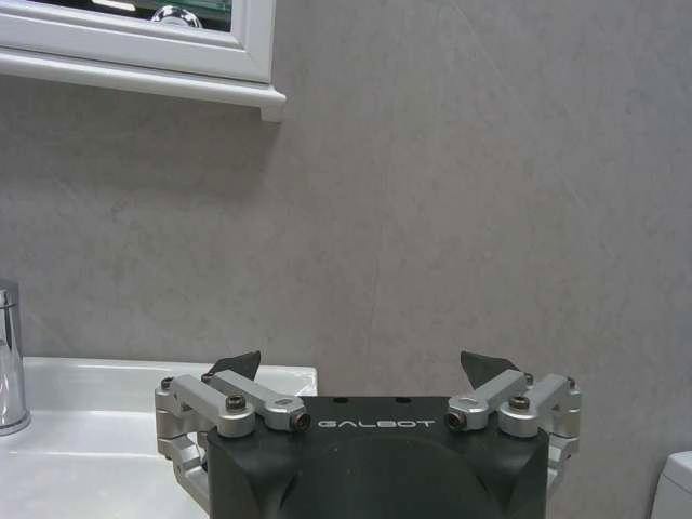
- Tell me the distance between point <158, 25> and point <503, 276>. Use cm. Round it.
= 59
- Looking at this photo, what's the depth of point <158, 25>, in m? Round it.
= 0.46
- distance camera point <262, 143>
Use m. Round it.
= 0.60
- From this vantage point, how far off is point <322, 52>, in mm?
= 593
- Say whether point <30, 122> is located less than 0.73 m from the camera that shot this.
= Yes
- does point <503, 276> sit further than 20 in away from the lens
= Yes
